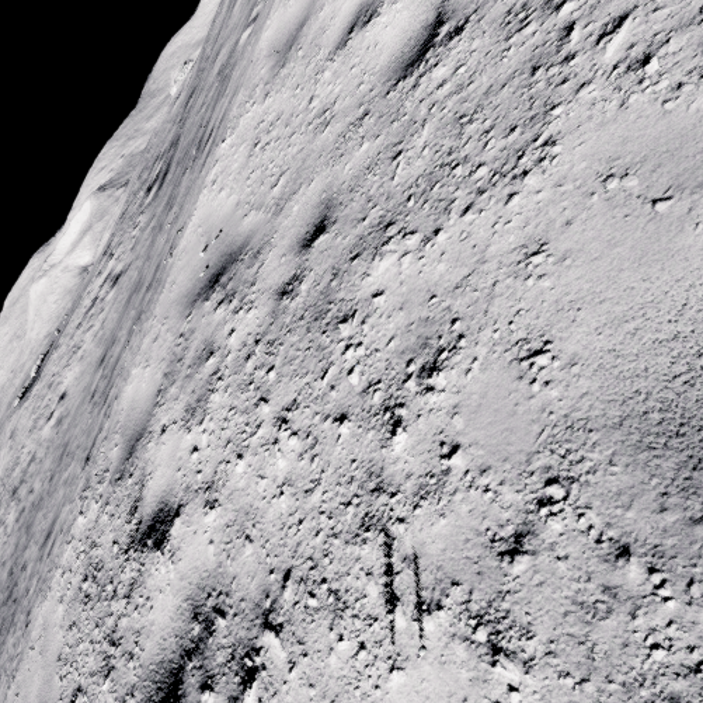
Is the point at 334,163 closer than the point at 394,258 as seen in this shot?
No

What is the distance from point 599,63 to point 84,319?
21623mm

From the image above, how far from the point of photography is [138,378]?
15.2 ft

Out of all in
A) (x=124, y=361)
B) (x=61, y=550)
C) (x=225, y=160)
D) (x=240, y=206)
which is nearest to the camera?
(x=240, y=206)

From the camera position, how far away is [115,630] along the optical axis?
128 inches

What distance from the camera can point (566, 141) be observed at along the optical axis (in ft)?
5.38

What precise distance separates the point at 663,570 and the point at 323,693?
1306 mm

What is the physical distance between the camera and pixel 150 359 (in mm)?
4513

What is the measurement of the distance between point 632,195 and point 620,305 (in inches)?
15.2

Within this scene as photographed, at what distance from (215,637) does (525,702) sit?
169 cm

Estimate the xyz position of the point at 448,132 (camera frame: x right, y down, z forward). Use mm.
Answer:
(494, -1113, 2217)

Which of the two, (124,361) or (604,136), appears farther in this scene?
(124,361)

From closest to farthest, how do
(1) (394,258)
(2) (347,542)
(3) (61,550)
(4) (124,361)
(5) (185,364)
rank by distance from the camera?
1. (2) (347,542)
2. (1) (394,258)
3. (5) (185,364)
4. (3) (61,550)
5. (4) (124,361)

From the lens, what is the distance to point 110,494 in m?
4.22

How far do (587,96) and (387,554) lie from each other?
6.20ft

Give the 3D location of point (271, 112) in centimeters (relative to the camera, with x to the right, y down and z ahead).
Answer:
(-75, -226, 423)

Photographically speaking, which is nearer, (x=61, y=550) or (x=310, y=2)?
(x=310, y=2)

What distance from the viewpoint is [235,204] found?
13.8 feet

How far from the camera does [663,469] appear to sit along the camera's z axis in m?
1.08

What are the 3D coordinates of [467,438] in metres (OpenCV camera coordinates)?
(0.40, 0.30, 1.53)

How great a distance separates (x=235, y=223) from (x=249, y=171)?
0.58 m

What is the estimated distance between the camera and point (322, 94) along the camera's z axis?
3607 mm

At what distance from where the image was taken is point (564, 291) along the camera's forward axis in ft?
4.61
